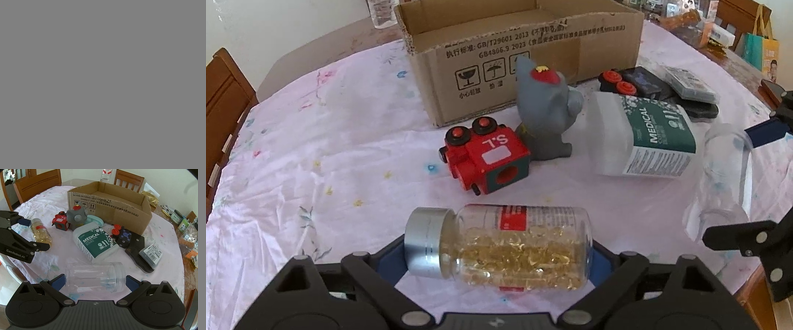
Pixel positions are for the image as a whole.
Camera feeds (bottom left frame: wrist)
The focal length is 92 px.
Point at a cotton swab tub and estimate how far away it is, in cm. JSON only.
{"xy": [94, 241], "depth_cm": 16.8}
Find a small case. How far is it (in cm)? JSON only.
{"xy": [150, 254], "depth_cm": 19.2}
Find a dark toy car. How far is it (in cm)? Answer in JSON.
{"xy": [122, 236], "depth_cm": 20.6}
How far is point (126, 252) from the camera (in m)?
0.212
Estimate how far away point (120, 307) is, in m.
0.051
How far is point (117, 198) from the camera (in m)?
0.375
